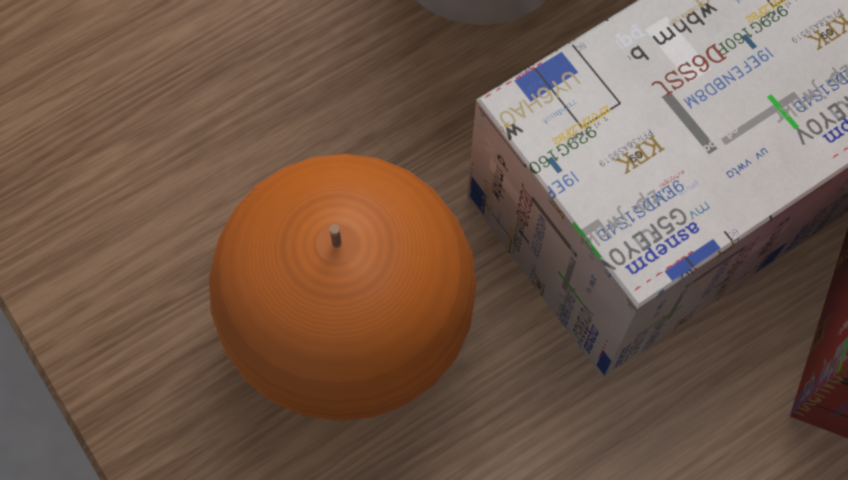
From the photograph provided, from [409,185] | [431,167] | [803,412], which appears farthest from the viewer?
[431,167]

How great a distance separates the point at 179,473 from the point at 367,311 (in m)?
0.090

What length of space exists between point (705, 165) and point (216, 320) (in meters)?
0.136

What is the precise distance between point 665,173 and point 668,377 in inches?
3.07

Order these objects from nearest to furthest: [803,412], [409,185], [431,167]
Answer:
[409,185] < [803,412] < [431,167]

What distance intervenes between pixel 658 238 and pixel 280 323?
9.9cm

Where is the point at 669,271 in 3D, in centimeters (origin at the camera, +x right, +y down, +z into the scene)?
(6.2, 0.8, 34.3)

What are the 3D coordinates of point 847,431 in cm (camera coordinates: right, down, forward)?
(12.2, 5.5, 39.1)

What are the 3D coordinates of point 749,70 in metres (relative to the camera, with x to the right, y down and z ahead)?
(0.088, -0.046, 0.364)

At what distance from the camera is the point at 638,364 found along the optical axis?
1.327ft

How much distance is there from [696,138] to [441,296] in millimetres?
79

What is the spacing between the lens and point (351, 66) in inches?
17.32

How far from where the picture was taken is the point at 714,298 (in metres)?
0.404

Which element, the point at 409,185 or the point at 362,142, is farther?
the point at 362,142

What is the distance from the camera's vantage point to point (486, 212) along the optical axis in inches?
16.27

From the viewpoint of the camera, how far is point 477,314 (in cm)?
41.0

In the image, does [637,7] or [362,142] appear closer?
[637,7]

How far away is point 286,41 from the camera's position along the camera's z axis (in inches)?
17.44

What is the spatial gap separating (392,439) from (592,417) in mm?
59

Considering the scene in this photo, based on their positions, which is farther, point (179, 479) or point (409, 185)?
point (179, 479)

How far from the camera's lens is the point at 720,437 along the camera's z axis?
39.7 centimetres

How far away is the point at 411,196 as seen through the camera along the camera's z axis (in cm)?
35.8

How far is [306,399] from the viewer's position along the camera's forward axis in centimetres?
35.5
